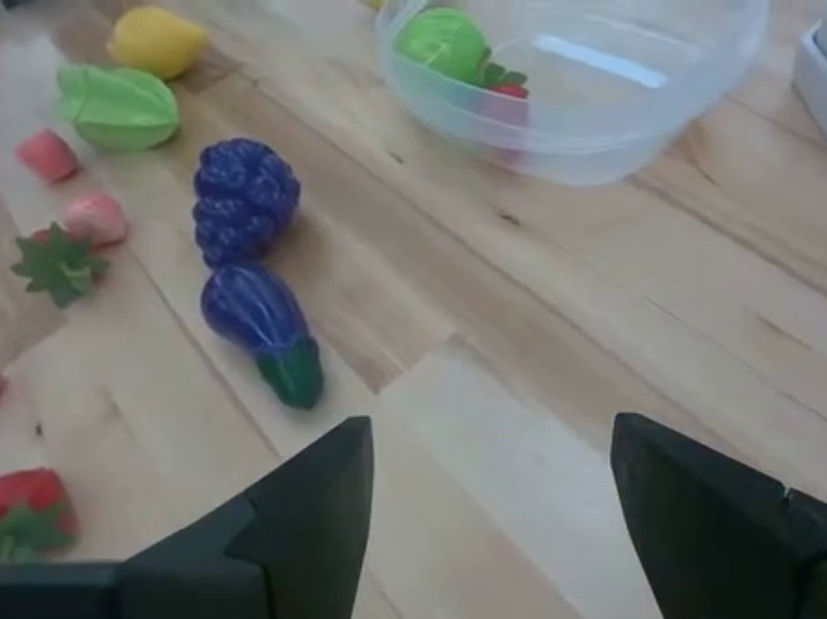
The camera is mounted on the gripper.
| side shift to align with the strawberry at (17,520) | Left 6.4 inches. |
| side shift to align with the purple eggplant at (249,305) | Left 3.5 inches. |
| axial distance tip to the purple eggplant at (249,305) | 5.4 inches. |
| the strawberry at (17,520) vert. offset from the gripper axis, wrist cam | Down 3.3 inches. |
| TCP advance needed to reach the strawberry at (17,520) | 3.2 inches. |
